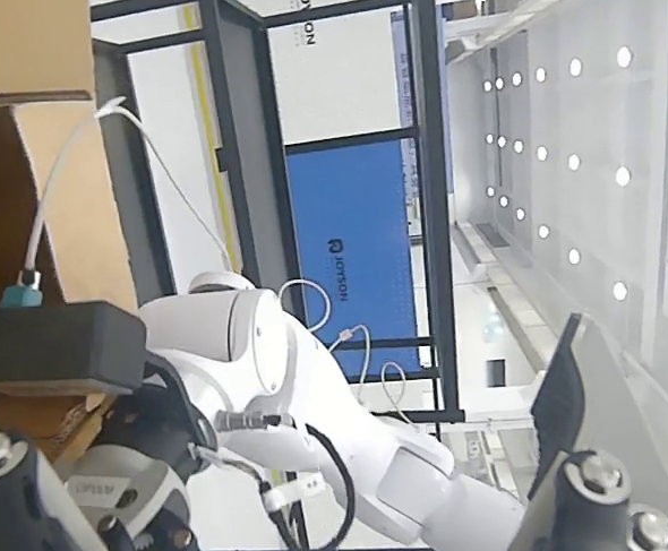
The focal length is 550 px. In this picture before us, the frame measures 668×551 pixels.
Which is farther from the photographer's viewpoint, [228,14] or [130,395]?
[228,14]

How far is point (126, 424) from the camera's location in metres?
0.281

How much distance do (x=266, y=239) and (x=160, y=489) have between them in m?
0.839

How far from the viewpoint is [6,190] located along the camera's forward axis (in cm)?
42.8

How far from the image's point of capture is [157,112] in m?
2.484

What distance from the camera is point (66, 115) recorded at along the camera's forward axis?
39.4 cm

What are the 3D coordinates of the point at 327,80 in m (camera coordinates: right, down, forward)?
(-0.036, -1.098, 3.094)

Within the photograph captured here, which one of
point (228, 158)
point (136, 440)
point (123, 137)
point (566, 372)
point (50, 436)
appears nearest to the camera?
point (566, 372)

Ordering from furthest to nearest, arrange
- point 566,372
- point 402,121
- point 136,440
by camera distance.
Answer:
point 402,121
point 136,440
point 566,372

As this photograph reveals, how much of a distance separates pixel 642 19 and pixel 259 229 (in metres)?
5.501

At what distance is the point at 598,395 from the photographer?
10.0 centimetres

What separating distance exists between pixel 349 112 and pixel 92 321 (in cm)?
309.2

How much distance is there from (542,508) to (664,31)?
6.022m

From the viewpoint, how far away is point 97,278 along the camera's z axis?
0.425m

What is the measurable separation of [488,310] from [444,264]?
550.7 centimetres

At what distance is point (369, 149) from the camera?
10.297 feet

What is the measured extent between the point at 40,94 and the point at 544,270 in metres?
6.693

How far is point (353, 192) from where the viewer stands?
3.222m

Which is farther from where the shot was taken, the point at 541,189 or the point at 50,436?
the point at 541,189

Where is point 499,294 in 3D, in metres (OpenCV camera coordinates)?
(1.896, 0.221, 6.296)

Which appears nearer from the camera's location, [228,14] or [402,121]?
[228,14]

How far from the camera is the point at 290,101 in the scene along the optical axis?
3.149m

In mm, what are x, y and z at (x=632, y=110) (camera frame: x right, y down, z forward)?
(2878, -1595, 5353)
